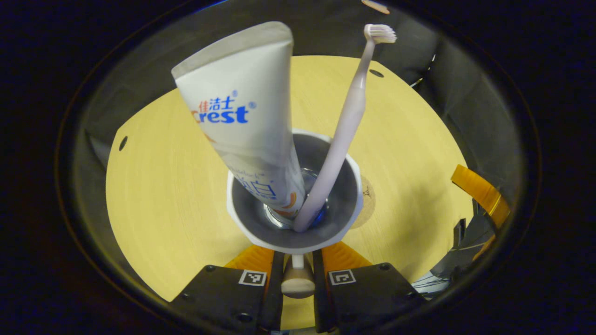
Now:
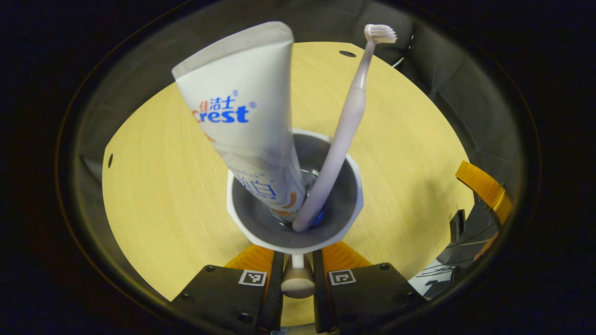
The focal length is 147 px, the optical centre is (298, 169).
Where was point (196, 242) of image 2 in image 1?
[231, 241]
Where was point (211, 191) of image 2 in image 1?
hidden
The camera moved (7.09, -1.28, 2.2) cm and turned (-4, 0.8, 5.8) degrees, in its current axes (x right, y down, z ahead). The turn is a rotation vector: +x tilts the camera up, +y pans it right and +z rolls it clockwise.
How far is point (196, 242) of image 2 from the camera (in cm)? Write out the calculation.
Match in image 1: (231, 241)
Lens distortion: too large to triangulate
Estimated depth ≈ 16.4 cm
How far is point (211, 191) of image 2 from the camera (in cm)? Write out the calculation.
Match in image 1: hidden, so can't triangulate
Estimated depth ≈ 19.0 cm
